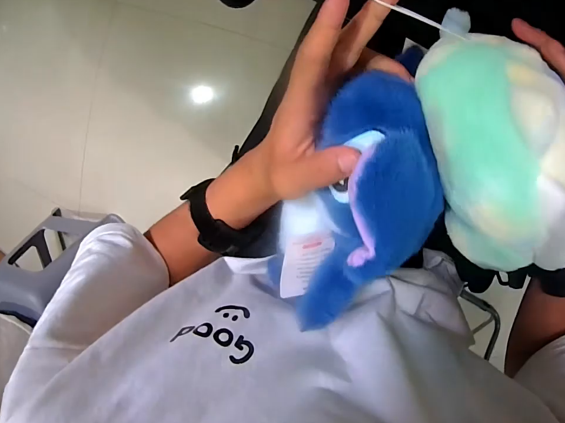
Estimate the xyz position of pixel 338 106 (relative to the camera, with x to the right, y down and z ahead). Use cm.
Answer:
(3.4, -6.4, 21.2)

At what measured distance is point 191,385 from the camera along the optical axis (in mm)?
202

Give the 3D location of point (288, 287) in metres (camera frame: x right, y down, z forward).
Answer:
(0.004, 0.058, 0.271)

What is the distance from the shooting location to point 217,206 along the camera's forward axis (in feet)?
1.001

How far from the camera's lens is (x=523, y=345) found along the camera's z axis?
0.334 m

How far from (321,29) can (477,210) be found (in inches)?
5.21

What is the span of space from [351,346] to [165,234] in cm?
20.5

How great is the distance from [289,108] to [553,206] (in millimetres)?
166

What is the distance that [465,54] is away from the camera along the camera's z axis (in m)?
0.171

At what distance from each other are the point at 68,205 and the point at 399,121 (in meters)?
1.337

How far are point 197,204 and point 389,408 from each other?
22.7 cm

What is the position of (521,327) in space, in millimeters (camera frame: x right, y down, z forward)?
(275, 144, 340)

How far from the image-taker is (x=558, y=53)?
0.154 m

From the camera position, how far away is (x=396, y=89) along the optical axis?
20.0 centimetres

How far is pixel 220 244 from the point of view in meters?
0.324

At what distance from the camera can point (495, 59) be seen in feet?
0.523

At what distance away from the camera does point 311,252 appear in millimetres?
256
